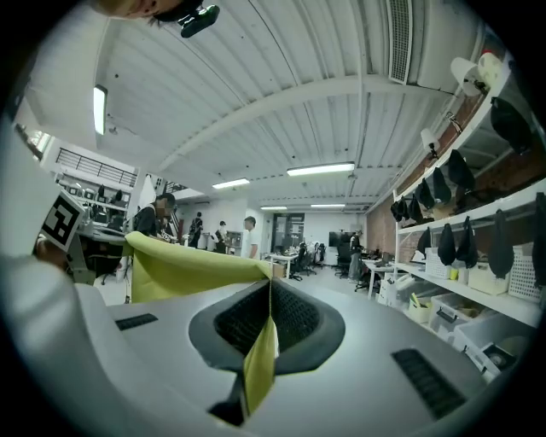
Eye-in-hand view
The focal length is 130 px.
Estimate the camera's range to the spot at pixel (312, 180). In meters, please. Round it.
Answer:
3.4 meters
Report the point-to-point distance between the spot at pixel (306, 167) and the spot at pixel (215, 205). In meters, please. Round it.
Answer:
4.7 meters
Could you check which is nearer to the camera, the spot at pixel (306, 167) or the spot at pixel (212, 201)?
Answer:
the spot at pixel (306, 167)
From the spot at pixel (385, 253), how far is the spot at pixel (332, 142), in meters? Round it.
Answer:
2.7 meters
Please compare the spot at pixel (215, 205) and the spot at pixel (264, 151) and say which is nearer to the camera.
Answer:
the spot at pixel (264, 151)
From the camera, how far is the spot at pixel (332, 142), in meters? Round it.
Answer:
1.9 meters
